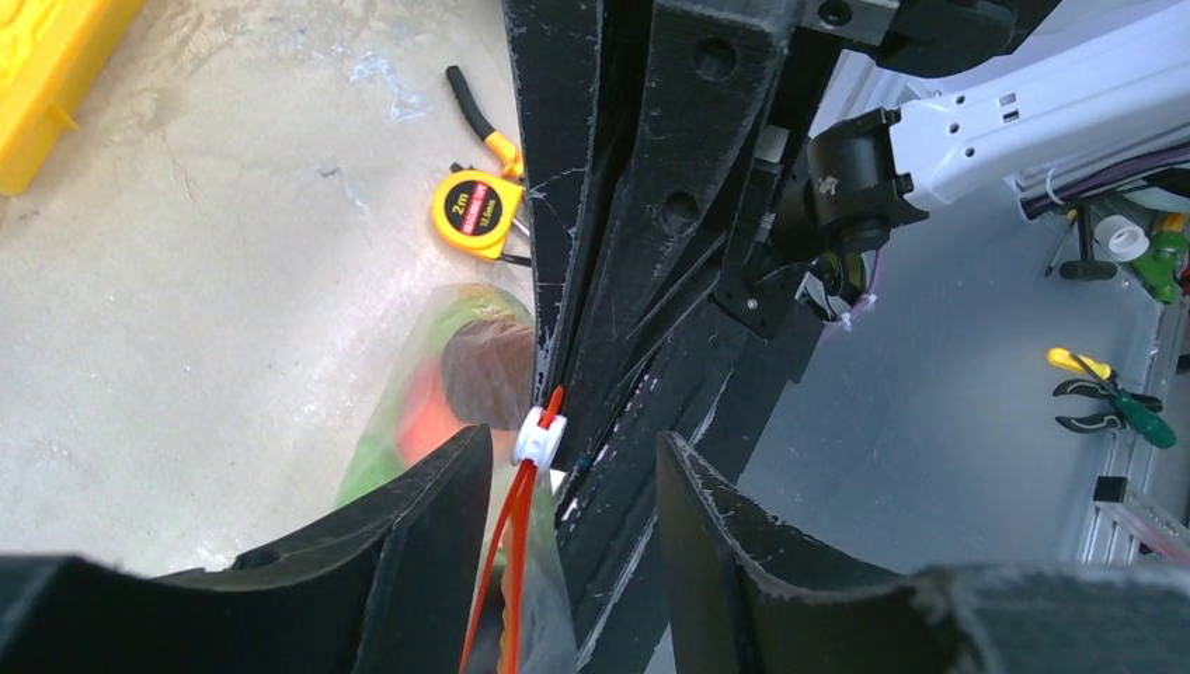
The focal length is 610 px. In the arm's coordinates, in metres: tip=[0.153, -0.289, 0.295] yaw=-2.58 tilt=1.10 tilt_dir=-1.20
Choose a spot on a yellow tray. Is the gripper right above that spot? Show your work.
Yellow tray: at (59, 34)
Going straight down, the gripper lands at: (566, 440)
Gap right in the image ≈ -0.215 m
Gap up in the image ≈ 0.213 m
Image right, in the arm's axes = (cos(yaw), sin(yaw)) = (cos(-2.58), sin(-2.58)) = (-0.846, -0.533)
Image up, in the arm's axes = (-sin(yaw), cos(yaw)) = (0.533, -0.846)
Move = gap right × image right + gap up × image up = -0.215 × (-0.846, -0.533) + 0.213 × (0.533, -0.846) = (0.295, -0.066) m
Target = tip + move = (0.153, -0.289) + (0.295, -0.066) = (0.448, -0.355) m
Distance to move = √(0.295² + (-0.066)²) = 0.302 m
Lined up (within 0.02 m)? 0.302 ≥ 0.02, so no
